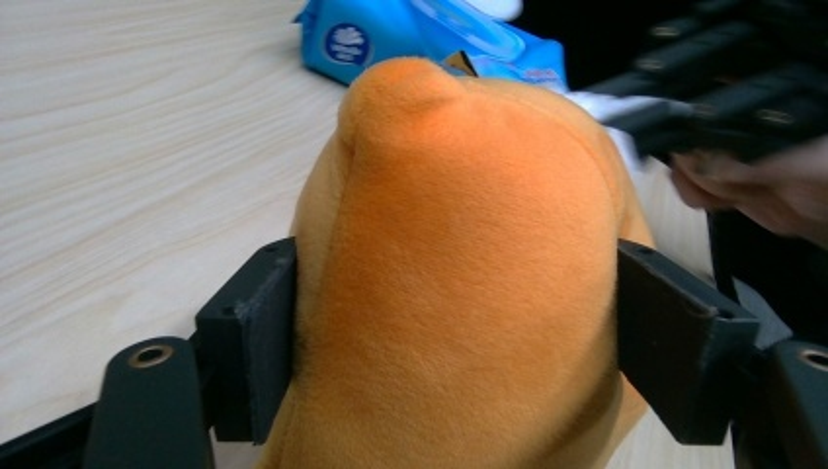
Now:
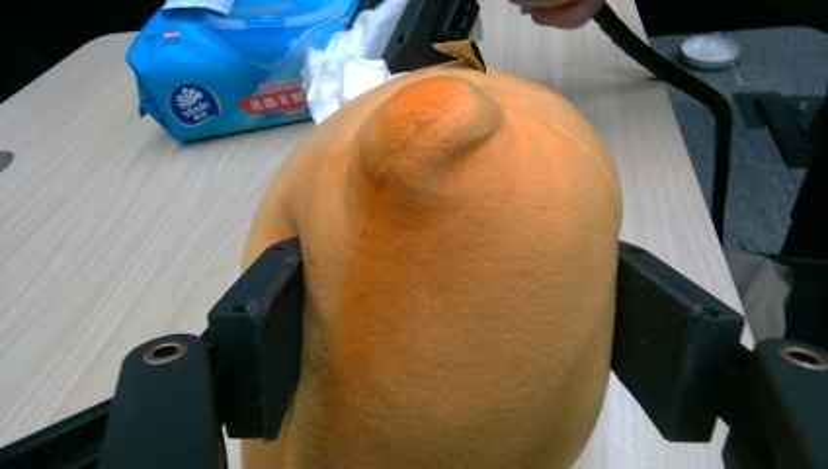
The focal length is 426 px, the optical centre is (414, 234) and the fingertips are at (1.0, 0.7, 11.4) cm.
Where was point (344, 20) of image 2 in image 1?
[512, 68]
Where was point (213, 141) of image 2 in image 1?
[335, 83]
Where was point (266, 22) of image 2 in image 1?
[451, 26]
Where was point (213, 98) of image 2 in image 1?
[368, 51]
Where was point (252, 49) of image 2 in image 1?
[430, 38]
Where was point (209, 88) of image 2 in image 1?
[372, 42]
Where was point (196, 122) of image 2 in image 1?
[336, 59]
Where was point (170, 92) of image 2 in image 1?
[337, 22]
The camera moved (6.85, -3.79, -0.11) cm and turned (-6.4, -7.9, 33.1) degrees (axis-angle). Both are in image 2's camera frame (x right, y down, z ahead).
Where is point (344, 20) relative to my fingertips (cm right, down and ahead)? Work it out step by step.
Match in image 1: (512, 68)
Lens distortion: small
With the camera's turn undone = (512, 68) rotated by (6.4, 7.9, -33.1) degrees = (448, -39)
Shift in x = 448 - 344 = 104 px
Pixels from centre = 448 - 414 = 34 px
Depth = (focal length × move right - pixels from centre × move ahead) / shift = (426 × 6.85 - 34 × (-0.11)) / 104 = (2918.1 - (-3.74)) / 104 = 2921.84 / 104 = 28.1 cm
Right of the camera ≈ -4.6 cm
Down from the camera ≈ -14.3 cm
Offset = (right, down, depth) - fingertips = (-4.6, -14.3, 28.1) - (1.0, 0.7, 11.4) = (-5.6, -15.0, 16.7) cm
Would the fingertips close on that exact spot? no
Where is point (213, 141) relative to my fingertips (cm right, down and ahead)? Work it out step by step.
Match in image 1: (335, 83)
Lens distortion: small
With the camera's turn undone = (335, 83) rotated by (6.4, 7.9, -33.1) degrees = (306, 88)
Shift in x = 306 - 213 = 93 px
Pixels from centre = 306 - 414 = -108 px
Depth = (focal length × move right - pixels from centre × move ahead) / shift = (426 × 6.85 - (-108) × (-0.11)) / 93 = (2918.1 - 11.88) / 93 = 2906.22 / 93 = 31.2 cm
Right of the camera = (x - centre x) × depth / focal length = (213 - 414) × 31.2 / 426 = -14.7 cm
Down from the camera = (y - centre y) × depth / focal length = (141 - 234) × 31.2 / 426 = -6.8 cm
Offset = (right, down, depth) - fingertips = (-14.7, -6.8, 31.2) - (1.0, 0.7, 11.4) = (-15.7, -7.5, 19.8) cm
Would the fingertips close on that exact spot? no
